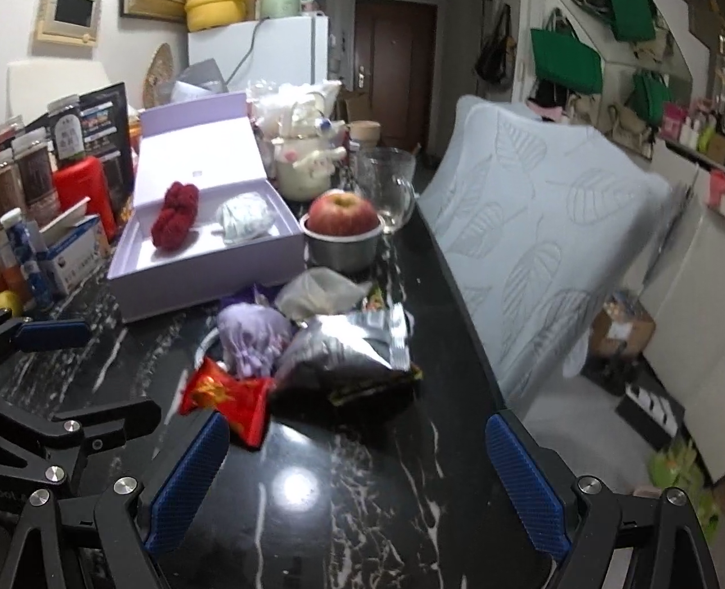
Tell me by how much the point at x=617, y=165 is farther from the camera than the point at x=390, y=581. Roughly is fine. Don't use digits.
Eighteen centimetres

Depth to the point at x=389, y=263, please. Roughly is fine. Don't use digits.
Forty-three centimetres

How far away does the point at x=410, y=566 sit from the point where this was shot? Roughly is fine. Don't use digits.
Sixteen centimetres

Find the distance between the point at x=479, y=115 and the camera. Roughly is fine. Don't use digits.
Fifty-six centimetres

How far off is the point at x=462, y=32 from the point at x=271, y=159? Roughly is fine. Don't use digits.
Three hundred twenty-eight centimetres

